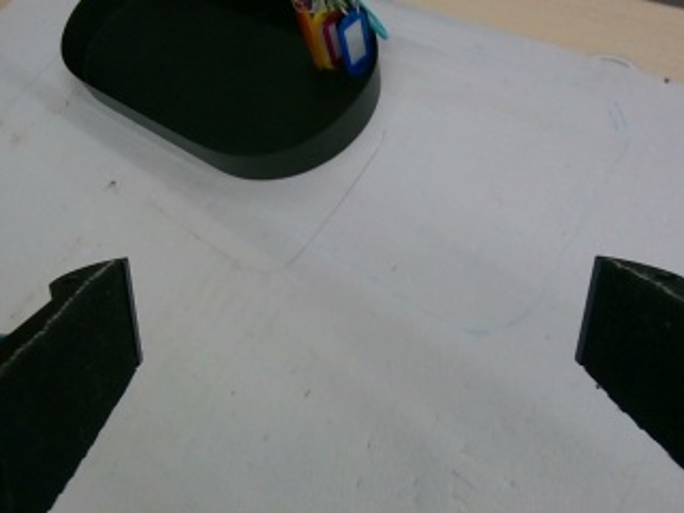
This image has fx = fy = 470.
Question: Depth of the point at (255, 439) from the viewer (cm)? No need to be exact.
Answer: 25 centimetres

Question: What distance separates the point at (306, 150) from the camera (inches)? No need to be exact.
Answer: 12 inches

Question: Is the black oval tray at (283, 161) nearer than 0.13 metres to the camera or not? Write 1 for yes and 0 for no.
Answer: 0

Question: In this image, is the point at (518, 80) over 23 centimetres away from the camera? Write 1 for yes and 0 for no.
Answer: 1

